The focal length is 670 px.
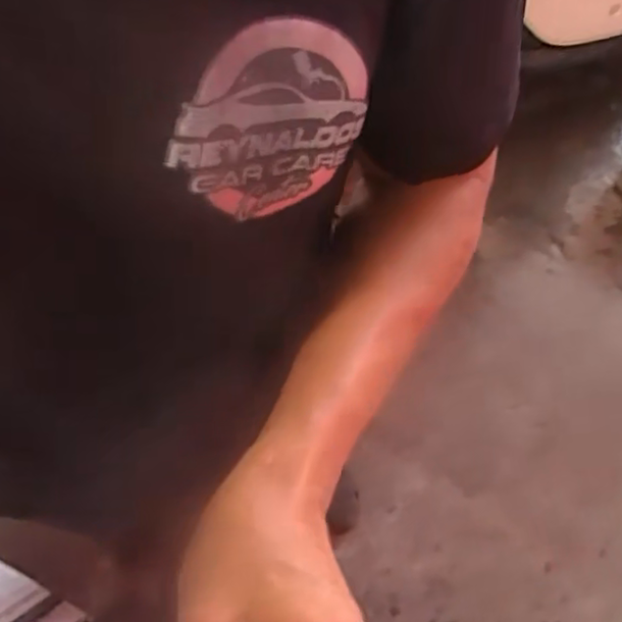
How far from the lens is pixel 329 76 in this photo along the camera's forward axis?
247 millimetres

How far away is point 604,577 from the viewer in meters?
1.251

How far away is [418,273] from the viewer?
14.53 inches

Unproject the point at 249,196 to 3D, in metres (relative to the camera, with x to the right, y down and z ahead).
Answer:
(-0.022, -0.042, 0.260)

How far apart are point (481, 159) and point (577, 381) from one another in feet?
3.686

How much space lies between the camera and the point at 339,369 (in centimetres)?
33.5

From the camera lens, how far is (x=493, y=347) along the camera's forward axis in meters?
1.396

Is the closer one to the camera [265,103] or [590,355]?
[265,103]

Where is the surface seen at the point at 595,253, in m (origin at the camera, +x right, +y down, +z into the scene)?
(0.656, -0.130, 1.482)

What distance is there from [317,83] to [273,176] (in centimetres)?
3.8

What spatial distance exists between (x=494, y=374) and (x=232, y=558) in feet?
3.943

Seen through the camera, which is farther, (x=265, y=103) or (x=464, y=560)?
(x=464, y=560)

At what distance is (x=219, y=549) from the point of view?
0.858ft

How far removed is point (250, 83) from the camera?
23.1cm

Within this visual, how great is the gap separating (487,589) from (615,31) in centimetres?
112.2

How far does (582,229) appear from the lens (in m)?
1.494

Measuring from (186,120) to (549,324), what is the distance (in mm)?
1318

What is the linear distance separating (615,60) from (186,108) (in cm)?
158.3

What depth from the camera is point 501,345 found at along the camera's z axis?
1.394 metres

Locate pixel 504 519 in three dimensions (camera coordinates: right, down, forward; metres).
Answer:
(0.393, 0.425, 1.292)
